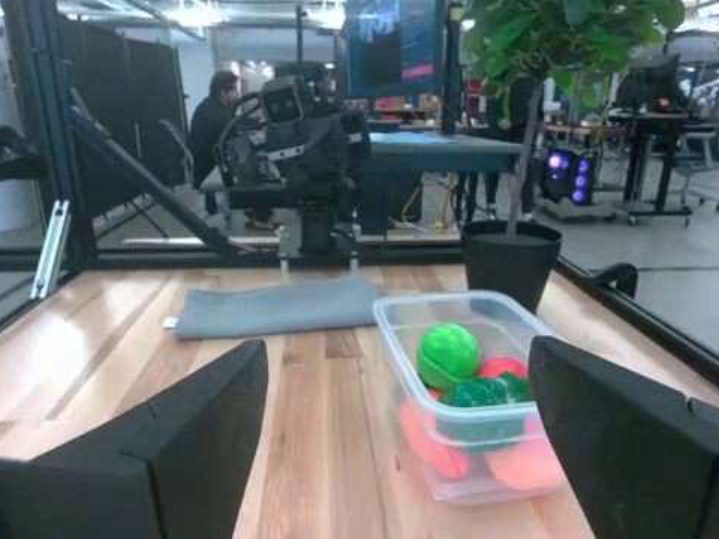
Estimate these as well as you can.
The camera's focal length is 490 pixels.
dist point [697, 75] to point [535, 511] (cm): 531.6
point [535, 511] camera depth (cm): 31.0
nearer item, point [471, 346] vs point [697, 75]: point [471, 346]
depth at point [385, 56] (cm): 119.3
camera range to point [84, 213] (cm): 70.8
